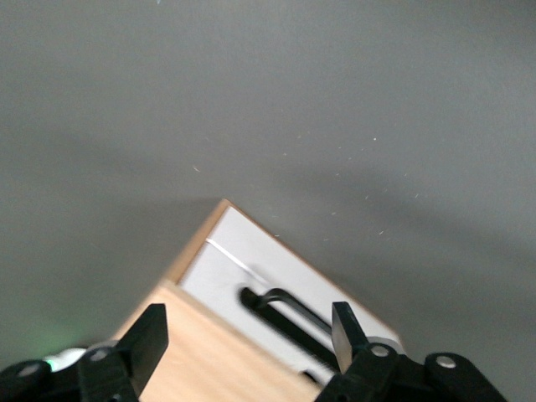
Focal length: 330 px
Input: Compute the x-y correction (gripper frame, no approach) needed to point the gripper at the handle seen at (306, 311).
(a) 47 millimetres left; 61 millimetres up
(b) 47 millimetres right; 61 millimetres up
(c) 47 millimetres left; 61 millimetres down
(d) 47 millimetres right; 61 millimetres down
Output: (d)
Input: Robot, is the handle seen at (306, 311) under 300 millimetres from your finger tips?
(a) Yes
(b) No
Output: (a)
